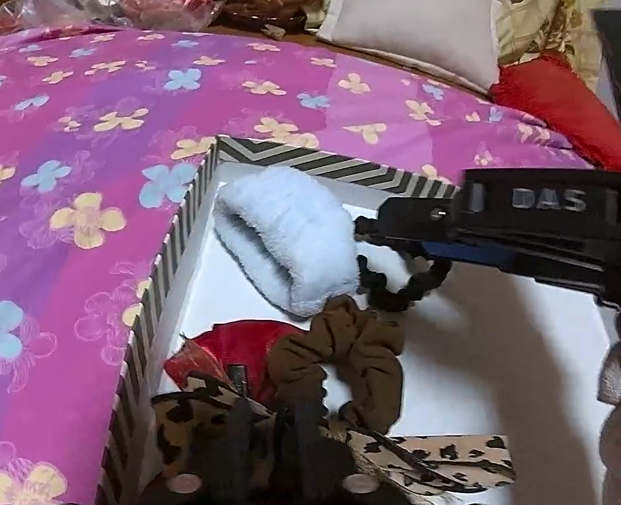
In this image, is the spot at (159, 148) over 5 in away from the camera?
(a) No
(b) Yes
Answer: (b) Yes
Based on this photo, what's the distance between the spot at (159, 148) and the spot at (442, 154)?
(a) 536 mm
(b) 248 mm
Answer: (b) 248 mm
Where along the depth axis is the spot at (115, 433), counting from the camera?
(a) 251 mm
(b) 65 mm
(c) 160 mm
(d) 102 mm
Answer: (d) 102 mm
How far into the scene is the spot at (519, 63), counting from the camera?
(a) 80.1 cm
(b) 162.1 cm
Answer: (a) 80.1 cm
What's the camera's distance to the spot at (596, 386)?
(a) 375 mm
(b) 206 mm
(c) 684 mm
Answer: (b) 206 mm
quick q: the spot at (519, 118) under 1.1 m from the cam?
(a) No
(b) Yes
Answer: (b) Yes
